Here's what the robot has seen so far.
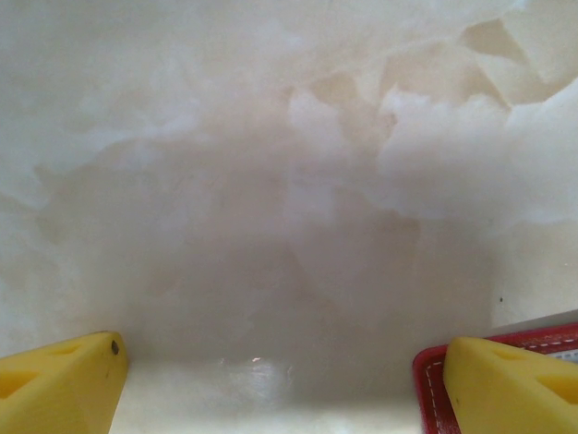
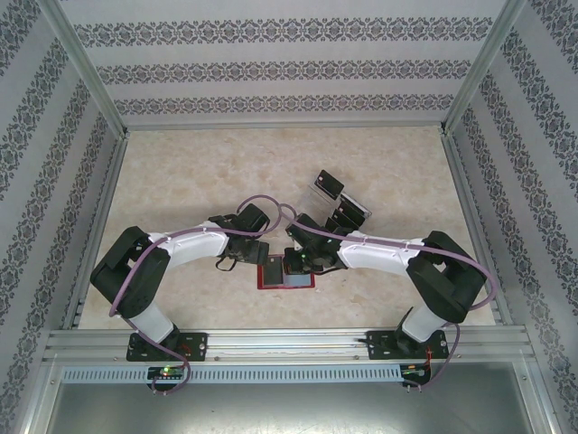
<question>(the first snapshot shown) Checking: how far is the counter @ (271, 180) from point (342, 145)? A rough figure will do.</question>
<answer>0.02 metres</answer>
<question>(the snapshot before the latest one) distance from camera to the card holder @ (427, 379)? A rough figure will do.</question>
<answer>0.10 metres</answer>
